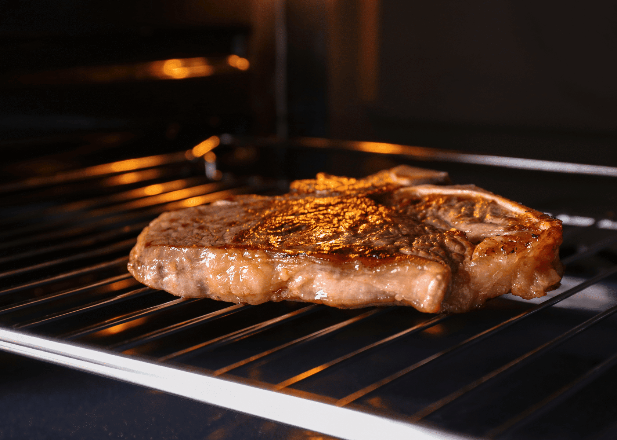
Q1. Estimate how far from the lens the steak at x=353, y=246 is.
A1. 0.439 m

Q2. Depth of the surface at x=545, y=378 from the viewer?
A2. 0.425 m

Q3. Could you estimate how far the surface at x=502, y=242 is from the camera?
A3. 0.440 m

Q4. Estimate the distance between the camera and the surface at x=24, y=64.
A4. 0.561 m

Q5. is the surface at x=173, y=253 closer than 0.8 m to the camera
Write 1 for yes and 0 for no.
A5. 1

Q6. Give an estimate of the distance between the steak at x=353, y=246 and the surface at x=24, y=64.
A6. 0.256 m

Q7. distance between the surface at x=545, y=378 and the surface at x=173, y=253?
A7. 0.187 m

